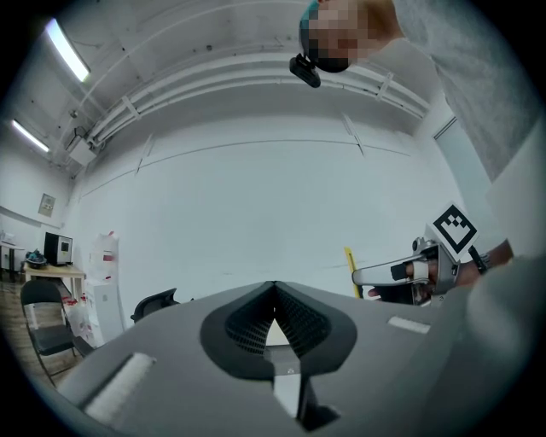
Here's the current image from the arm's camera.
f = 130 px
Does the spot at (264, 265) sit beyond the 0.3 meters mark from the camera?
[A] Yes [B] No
A
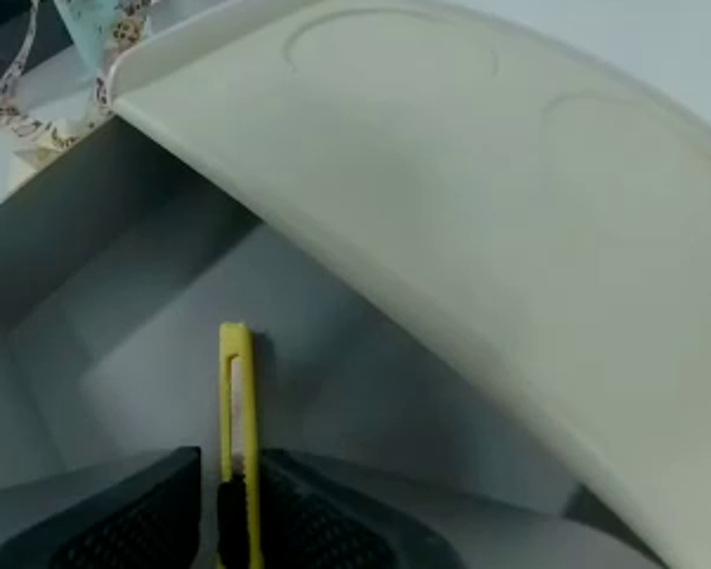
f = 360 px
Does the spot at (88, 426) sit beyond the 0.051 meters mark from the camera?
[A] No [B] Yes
B
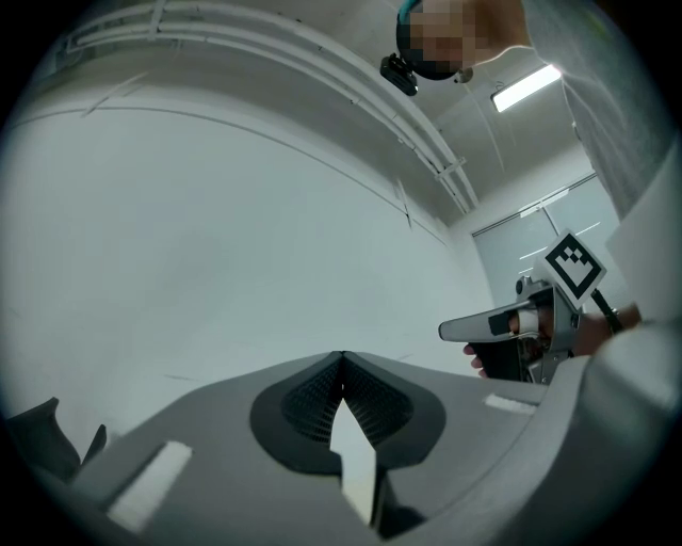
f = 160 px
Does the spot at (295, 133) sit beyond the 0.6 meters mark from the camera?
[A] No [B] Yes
B
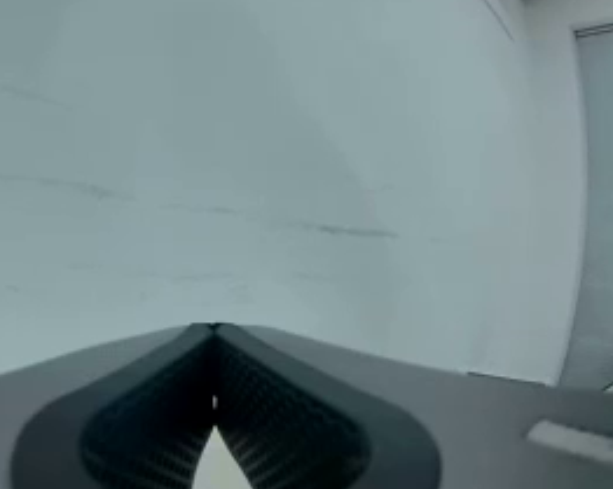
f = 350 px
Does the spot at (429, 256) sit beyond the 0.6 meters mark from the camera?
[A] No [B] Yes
B
